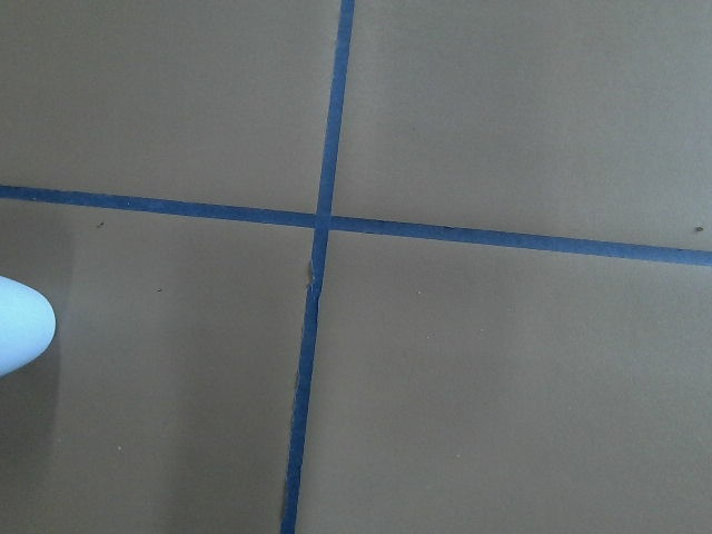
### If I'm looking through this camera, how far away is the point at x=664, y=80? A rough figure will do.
Approximately 364 mm

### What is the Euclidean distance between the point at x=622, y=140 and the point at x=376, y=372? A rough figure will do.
Approximately 236 mm

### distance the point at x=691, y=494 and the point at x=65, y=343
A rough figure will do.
Approximately 439 mm

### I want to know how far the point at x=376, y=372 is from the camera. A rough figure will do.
Approximately 353 mm

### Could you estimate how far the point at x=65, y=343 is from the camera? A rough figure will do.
Approximately 362 mm

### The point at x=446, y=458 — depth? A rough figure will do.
Approximately 346 mm

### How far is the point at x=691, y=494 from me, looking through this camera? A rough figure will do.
Approximately 340 mm

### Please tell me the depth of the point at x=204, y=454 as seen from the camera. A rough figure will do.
Approximately 352 mm

